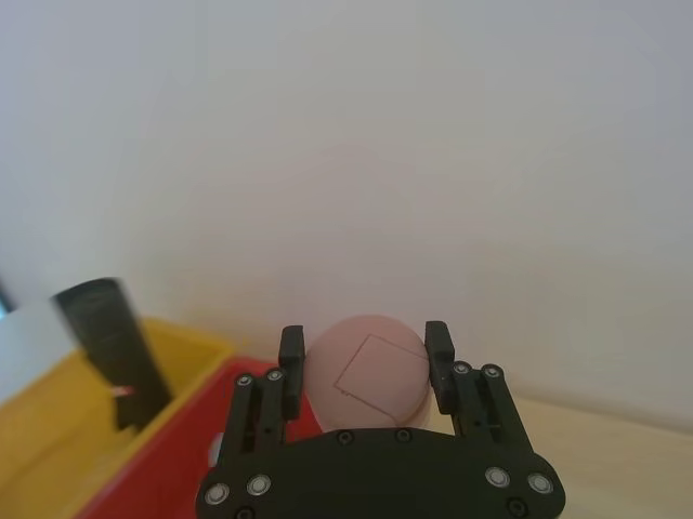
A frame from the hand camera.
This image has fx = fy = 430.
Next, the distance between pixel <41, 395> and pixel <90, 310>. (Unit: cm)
16.2
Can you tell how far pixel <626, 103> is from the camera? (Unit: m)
0.189
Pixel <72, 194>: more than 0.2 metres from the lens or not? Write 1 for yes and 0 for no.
1
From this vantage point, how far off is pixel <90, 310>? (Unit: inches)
13.1
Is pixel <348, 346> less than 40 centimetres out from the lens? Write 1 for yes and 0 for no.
1
